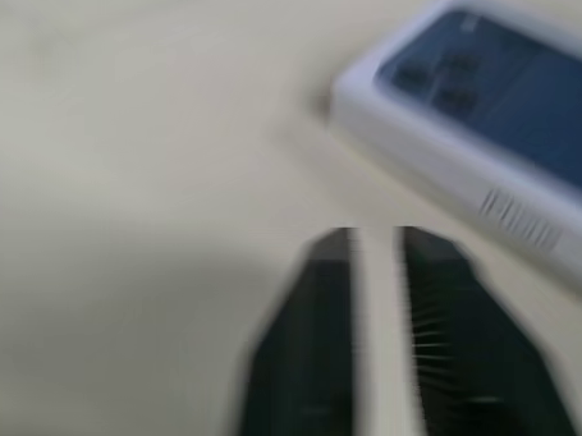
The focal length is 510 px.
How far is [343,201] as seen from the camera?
0.575 ft

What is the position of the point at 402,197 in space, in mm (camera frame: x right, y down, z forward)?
(40, -7, 178)

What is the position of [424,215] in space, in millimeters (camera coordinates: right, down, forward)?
(47, -1, 173)

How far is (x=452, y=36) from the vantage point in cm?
20.0

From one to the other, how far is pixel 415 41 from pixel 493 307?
0.16m

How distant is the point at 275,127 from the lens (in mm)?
194

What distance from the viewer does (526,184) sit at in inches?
6.24

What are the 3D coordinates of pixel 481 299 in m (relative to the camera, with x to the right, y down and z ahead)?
(0.028, 0.012, 0.071)

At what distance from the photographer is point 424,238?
84 mm

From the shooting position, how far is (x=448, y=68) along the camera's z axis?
19.1 cm

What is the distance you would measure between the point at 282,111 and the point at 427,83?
0.06m

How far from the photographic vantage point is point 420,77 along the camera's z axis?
18.9 cm

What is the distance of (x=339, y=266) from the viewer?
8.0 centimetres

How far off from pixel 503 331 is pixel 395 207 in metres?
0.11

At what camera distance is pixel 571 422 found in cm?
5.9
